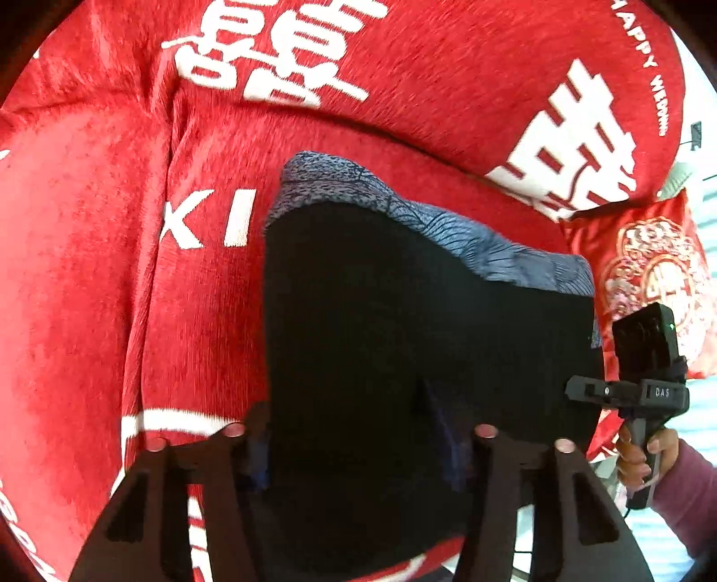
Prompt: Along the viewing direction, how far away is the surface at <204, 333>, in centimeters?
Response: It's about 15.1 centimeters away.

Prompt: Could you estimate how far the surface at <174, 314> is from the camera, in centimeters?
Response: 14.7 centimeters from the camera.

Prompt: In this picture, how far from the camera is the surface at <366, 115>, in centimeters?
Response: 19.6 centimeters from the camera.

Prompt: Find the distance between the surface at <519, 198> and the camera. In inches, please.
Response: It's about 13.6 inches away.

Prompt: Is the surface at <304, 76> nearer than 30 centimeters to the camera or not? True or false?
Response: True.

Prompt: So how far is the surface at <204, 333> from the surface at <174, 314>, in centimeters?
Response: Roughly 2.5 centimeters.

